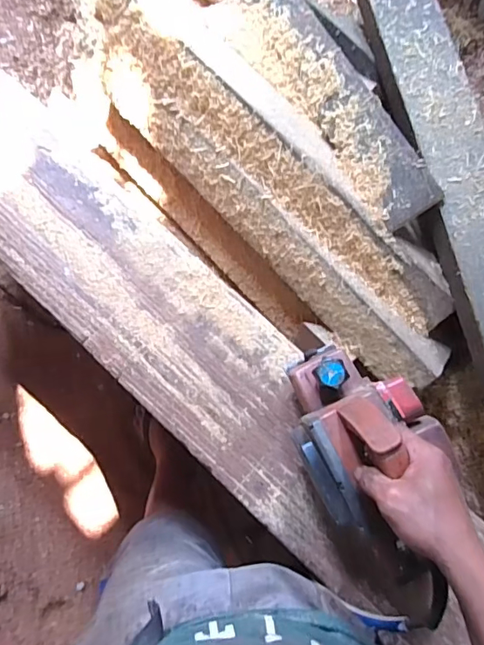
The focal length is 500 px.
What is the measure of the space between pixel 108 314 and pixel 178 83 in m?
0.39

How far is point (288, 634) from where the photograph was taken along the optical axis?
440 mm

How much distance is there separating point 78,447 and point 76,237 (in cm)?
79.7

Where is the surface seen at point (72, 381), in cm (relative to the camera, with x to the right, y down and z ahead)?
(-45.4, 15.7, 138.0)

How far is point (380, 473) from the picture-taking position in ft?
1.59

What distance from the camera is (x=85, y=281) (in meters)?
0.72

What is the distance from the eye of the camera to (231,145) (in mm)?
782

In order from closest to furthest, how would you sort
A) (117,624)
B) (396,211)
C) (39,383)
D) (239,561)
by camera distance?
(117,624) → (396,211) → (239,561) → (39,383)

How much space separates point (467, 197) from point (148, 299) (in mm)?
482

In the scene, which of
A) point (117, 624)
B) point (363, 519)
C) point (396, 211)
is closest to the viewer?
point (363, 519)

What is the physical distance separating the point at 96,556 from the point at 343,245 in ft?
3.44

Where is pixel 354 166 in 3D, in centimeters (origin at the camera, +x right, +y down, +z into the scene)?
(17.7, -24.6, 77.1)

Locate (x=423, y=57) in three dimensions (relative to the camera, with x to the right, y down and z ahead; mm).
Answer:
(294, -429, 784)

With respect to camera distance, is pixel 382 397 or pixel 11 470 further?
pixel 11 470

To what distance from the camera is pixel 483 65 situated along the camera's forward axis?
924mm

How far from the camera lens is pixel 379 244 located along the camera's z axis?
2.441ft

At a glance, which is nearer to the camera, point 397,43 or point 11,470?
point 397,43

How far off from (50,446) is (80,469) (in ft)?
0.33

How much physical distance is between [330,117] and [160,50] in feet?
0.96

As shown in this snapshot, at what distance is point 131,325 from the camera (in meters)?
0.70

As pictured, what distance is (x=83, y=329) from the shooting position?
0.70 metres

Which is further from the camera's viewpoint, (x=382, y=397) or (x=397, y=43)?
(x=397, y=43)

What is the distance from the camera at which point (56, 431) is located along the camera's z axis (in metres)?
1.36
